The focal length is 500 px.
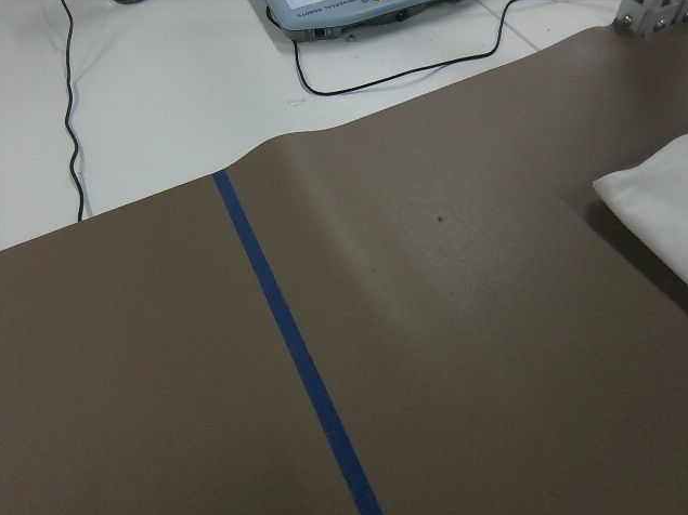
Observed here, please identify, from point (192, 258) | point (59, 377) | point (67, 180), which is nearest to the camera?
point (59, 377)

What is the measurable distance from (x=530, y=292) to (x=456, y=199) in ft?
0.27

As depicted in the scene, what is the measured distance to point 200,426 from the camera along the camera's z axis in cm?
26.7

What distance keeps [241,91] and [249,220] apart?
30.6 centimetres

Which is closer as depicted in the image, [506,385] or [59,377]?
[506,385]

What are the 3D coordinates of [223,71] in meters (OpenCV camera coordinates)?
(-0.146, -0.226, 0.615)

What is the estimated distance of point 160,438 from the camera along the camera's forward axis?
0.27 meters

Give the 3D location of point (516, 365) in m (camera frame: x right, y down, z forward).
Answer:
(0.094, 0.059, 0.275)

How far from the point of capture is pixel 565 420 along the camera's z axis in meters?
0.26

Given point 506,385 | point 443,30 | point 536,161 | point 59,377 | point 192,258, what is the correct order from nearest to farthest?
point 506,385 → point 59,377 → point 192,258 → point 536,161 → point 443,30

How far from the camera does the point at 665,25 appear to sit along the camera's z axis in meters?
0.42

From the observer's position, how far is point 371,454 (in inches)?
9.97

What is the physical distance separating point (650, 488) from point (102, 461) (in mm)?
272

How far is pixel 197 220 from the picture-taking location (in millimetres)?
348

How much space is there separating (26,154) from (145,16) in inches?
10.74

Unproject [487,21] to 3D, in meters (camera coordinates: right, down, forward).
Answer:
(0.181, -0.300, 0.639)

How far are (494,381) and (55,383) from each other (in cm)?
24.6

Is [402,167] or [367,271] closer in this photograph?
[367,271]

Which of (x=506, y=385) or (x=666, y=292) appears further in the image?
(x=666, y=292)

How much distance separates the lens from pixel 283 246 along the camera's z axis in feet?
1.08

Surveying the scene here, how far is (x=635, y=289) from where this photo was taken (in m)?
0.30

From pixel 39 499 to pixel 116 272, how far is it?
136mm

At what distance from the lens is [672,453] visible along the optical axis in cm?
24.4
